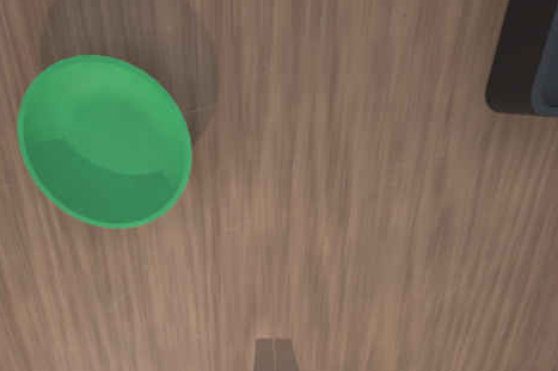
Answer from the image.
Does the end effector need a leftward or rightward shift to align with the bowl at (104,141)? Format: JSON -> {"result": "left"}
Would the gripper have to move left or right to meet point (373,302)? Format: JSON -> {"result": "right"}
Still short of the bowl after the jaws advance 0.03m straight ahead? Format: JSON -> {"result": true}
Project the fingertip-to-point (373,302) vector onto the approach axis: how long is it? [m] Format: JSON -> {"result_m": 0.081}
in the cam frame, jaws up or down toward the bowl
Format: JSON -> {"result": "up"}
